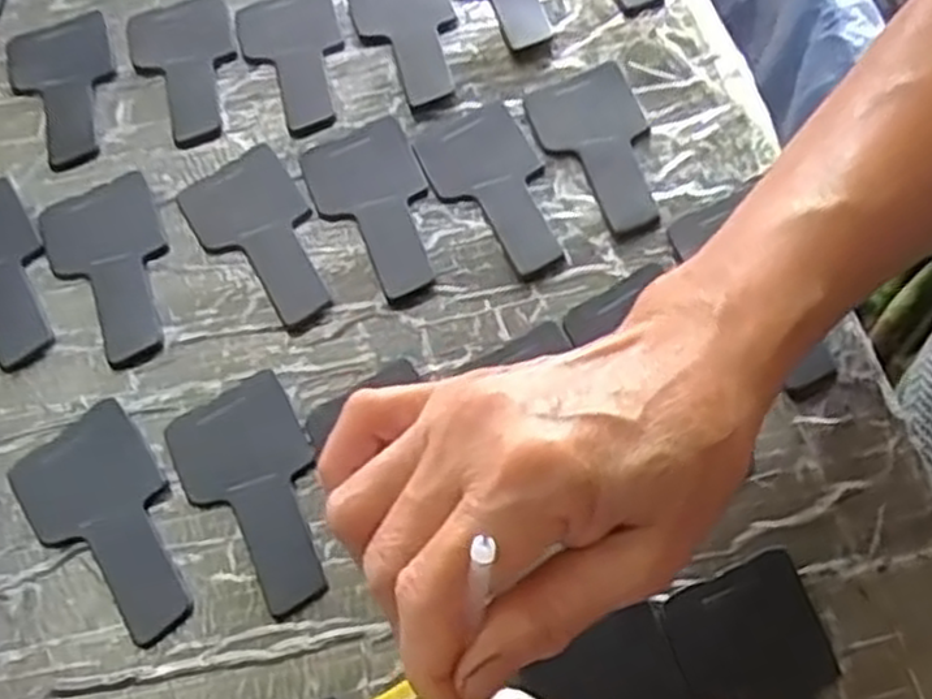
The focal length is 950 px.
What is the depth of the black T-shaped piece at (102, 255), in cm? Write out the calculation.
Endpoints: (80, 194), (149, 357)
Physical span ≈ 7.1 cm
Apparent span = √((149 - 80)² + (357 - 194)²) = 177 px
Depth = focal length × physical span / apparent span = 950 × 7.1 / 177 = 38.1 cm
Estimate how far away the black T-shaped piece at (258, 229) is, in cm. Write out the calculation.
Endpoints: (221, 168), (313, 320)
Physical span ≈ 7.3 cm
Apparent span = √((313 - 221)² + (320 - 168)²) = 178 px
Depth = focal length × physical span / apparent span = 950 × 7.3 / 178 = 39.0 cm
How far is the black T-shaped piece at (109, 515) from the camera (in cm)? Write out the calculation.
Endpoints: (52, 439), (184, 619)
Physical span ≈ 7.8 cm
Apparent span = √((184 - 52)² + (619 - 439)²) = 223 px
Depth = focal length × physical span / apparent span = 950 × 7.8 / 223 = 33.2 cm
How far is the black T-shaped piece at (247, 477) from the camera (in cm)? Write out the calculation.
Endpoints: (214, 398), (315, 599)
Physical span ≈ 7.9 cm
Apparent span = √((315 - 214)² + (599 - 398)²) = 225 px
Depth = focal length × physical span / apparent span = 950 × 7.9 / 225 = 33.4 cm
